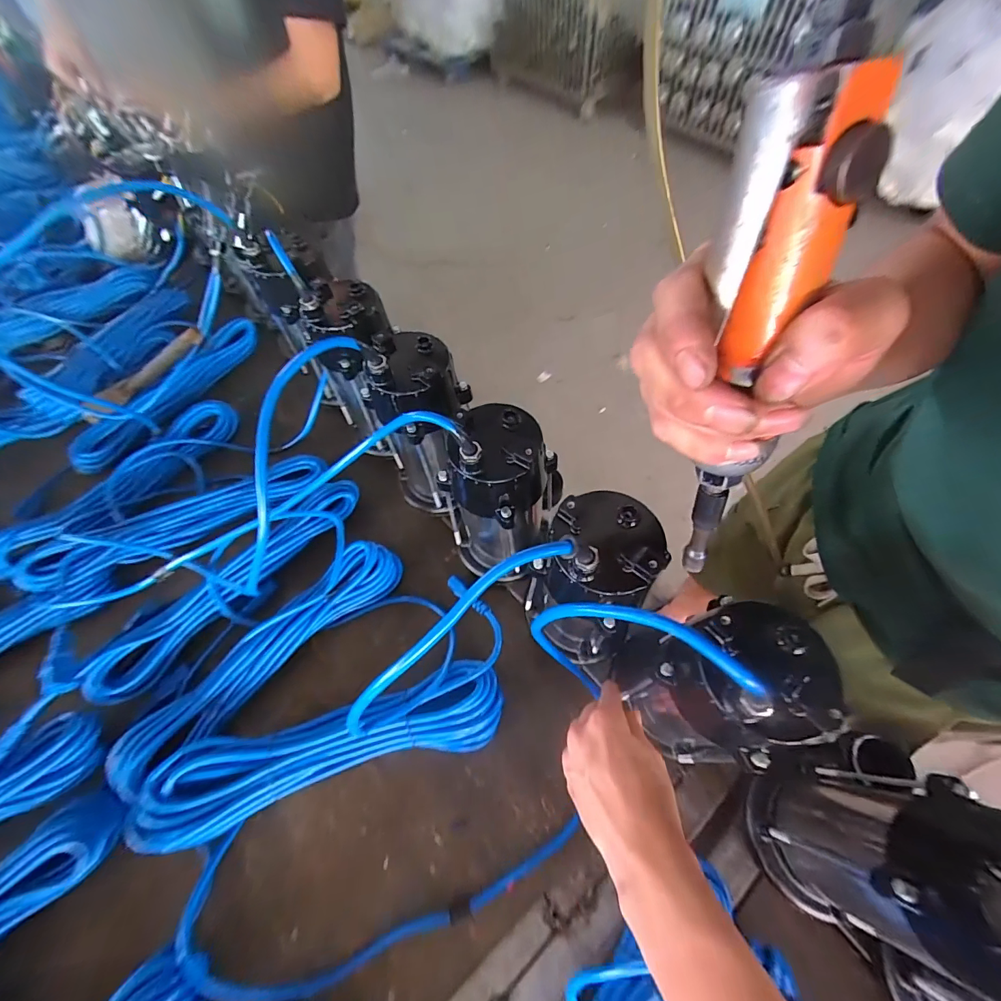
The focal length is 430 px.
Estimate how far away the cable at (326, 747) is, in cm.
43.7
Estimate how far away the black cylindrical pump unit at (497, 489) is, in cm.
45.1
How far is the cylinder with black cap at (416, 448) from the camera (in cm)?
50.1
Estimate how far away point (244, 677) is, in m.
0.463
